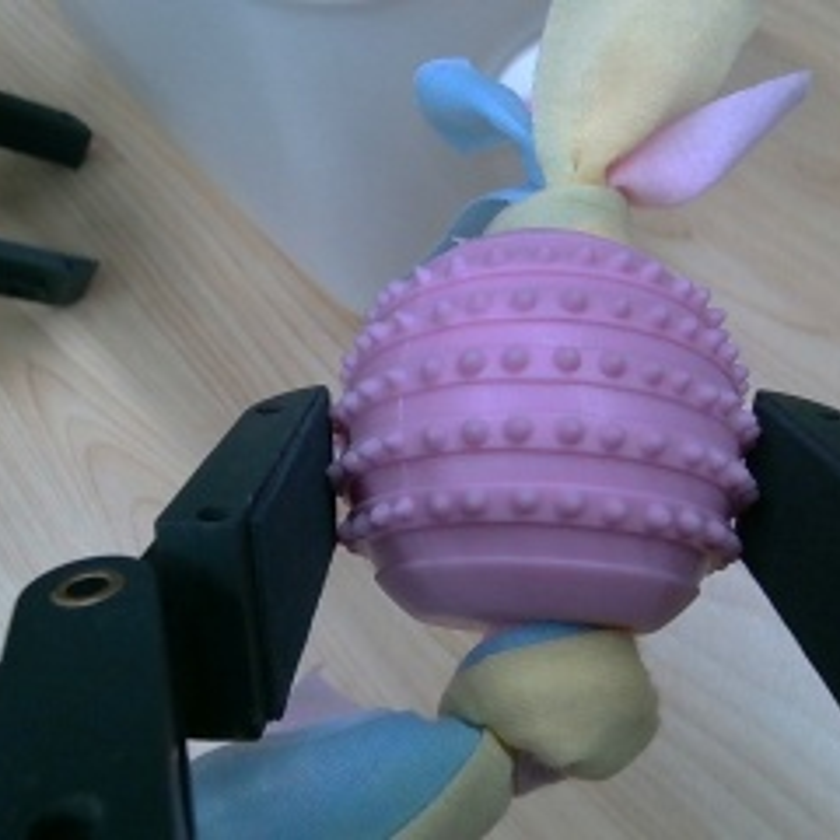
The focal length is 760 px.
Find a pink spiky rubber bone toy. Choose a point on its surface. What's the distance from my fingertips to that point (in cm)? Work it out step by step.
Where the fingertips would meet: at (538, 463), depth ≈ 11.2 cm
Pink spiky rubber bone toy: at (544, 418), depth ≈ 7.3 cm
Ahead = object depth - fingertip depth = 7.3 - 11.2 = -3.9 cm
Right of the fingertips ≈ -0.3 cm
Down from the fingertips ≈ -0.7 cm
Total distance = √(ahead² + right² + down²) = √((-3.9)² + (-0.3)² + (-0.7)²) = 4.0 cm
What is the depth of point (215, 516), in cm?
7.0
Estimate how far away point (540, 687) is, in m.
0.08
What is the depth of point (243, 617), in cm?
6.8
